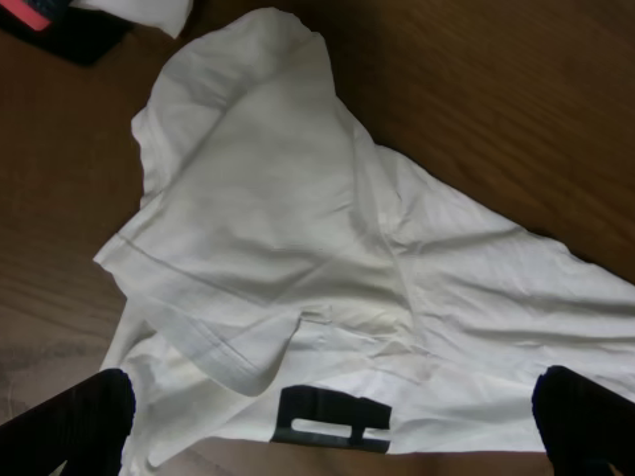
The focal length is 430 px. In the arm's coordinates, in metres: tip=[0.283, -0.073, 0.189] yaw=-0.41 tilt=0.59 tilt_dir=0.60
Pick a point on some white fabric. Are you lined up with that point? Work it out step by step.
White fabric: pixel (315, 271)
Going straight down, the gripper lands at: (235, 304)
Error right in the picture ~ 0.051 m
Error up in the picture ~ 0.020 m
Picture right, in the arm's axes = (cos(yaw), sin(yaw)) = (cos(-0.41), sin(-0.41)) = (0.917, -0.399)
Picture up, in the arm's axes = (-sin(yaw), cos(yaw)) = (0.399, 0.917)
Move = error right * picture right + error up * picture up = 0.051 * (0.917, -0.399) + 0.020 * (0.399, 0.917) = (0.055, -0.002) m
New position = tip + move = (0.283, -0.073) + (0.055, -0.002) = (0.338, -0.075) m
Length of the move = sqrt(0.055**2 + (-0.002)**2) = 0.055 m
Lined up (within 0.02 m)? 0.055 >= 0.02, so no
